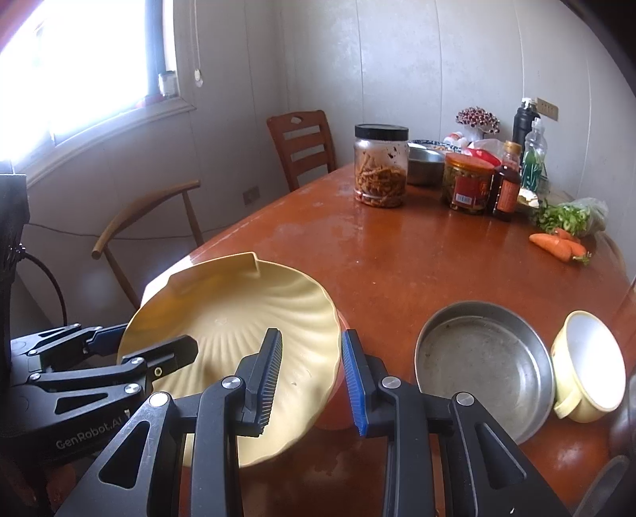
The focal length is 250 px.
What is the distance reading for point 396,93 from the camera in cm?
88.4

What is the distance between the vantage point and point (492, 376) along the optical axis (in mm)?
151

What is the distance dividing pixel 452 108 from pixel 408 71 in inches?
10.42

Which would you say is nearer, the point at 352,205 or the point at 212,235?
the point at 352,205

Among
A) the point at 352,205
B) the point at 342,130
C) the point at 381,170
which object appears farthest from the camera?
the point at 342,130

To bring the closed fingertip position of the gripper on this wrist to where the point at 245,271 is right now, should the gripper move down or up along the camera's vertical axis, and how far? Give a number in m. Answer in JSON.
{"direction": "up", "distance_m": 0.038}

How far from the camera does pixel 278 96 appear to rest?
1.125 m

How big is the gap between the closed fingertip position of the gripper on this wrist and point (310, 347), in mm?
18

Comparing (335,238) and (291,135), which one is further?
(291,135)

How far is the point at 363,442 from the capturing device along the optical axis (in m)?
0.133

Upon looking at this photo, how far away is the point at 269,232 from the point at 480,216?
0.377 meters

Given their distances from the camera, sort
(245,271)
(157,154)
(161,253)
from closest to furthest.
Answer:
(245,271) → (157,154) → (161,253)

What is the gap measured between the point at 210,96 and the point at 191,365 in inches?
44.00

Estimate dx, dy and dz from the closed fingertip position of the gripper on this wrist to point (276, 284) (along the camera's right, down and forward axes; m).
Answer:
(-0.028, -0.028, 0.046)

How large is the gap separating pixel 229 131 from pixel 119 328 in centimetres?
112.5

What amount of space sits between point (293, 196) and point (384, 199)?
0.584ft

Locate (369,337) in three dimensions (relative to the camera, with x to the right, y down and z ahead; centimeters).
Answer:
(4.8, 5.6, 20.3)

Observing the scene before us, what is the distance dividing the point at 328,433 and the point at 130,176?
978 mm

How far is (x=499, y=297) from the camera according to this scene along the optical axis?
0.722ft

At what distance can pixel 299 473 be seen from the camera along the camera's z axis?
0.119 m

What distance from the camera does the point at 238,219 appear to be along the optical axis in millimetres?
1222

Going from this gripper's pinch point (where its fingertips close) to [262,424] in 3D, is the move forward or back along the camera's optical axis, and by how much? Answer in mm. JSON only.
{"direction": "back", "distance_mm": 61}

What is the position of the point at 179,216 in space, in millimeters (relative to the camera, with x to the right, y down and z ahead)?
(-548, -230, 877)

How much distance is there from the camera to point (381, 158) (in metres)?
0.348

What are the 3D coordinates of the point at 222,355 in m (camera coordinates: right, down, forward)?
(-0.061, 0.056, 0.151)

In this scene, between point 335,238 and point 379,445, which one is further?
point 335,238

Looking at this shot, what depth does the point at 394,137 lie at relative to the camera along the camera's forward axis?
32.6cm
